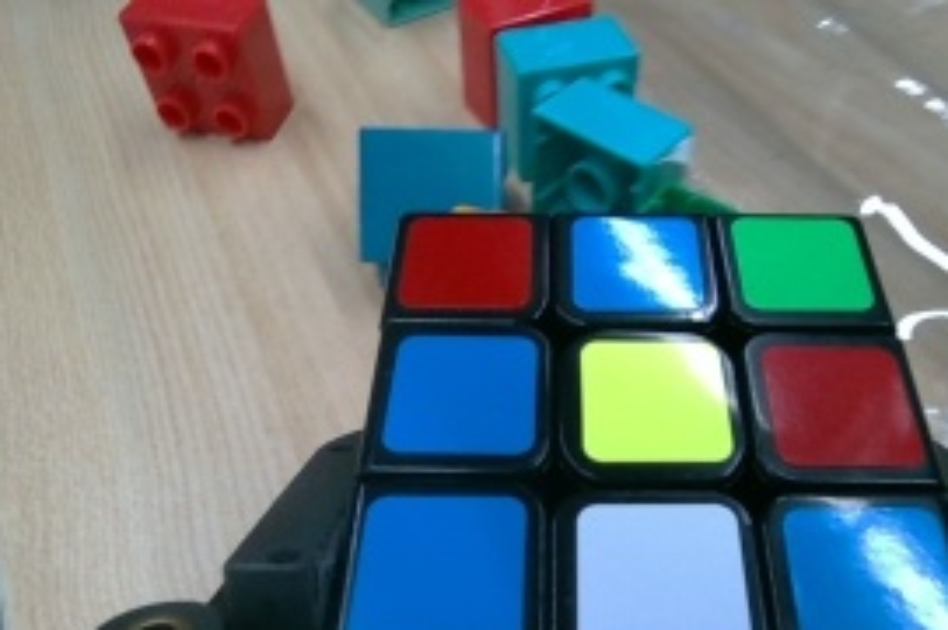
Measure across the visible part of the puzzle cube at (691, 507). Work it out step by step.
Actual span: about 5.1 cm
Edges: (358, 507), (942, 507)
Apparent span = 942 - 358 = 584 px
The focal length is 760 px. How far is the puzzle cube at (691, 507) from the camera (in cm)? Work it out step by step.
Distance = focal length * actual span / apparent span = 760 * 5.1 / 584 = 6.6 cm
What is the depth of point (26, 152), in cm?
20.5
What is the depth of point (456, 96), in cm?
22.5
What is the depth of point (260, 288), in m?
0.18
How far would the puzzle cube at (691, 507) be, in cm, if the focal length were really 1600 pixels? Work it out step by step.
Distance = focal length * actual span / apparent span = 1600 * 5.1 / 584 = 14.0 cm
